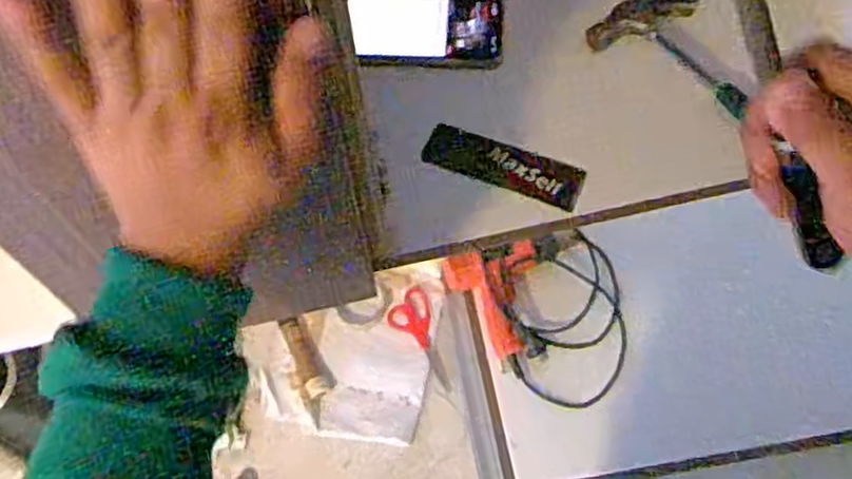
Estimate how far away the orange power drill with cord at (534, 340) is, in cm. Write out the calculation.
Opposite edges: (444, 283), (619, 283)
Real size ≈ 27.0 cm
Apparent size = 619 − 444 = 175 px
Focal length ≈ 750 px
Distance from the camera = focal length × real size / apparent size = 750 × 27.0 / 175 = 115.7 cm
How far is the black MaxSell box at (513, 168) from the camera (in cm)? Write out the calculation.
Opposite edges: (427, 140), (580, 193)
Real size ≈ 13.4 cm
Apparent size = √((580 − 427)² + (193 − 140)²) = 162 px
Distance from the camera = focal length × real size / apparent size = 750 × 13.4 / 162 = 62.0 cm
